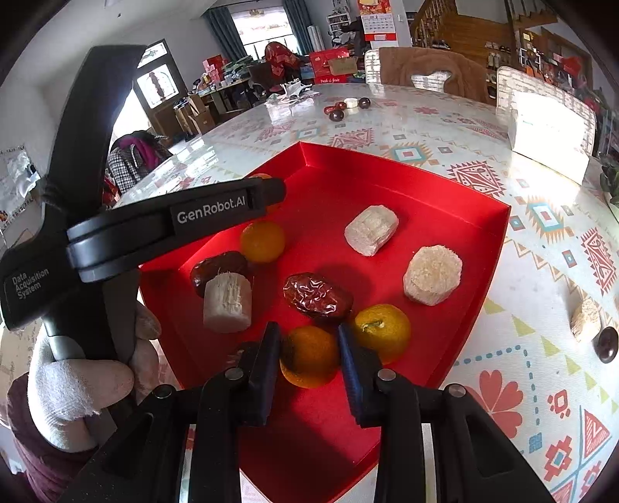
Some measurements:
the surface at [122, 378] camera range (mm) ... 74
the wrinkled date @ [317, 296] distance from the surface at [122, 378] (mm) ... 111
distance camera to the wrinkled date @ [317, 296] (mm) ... 132
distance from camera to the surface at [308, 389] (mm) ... 122
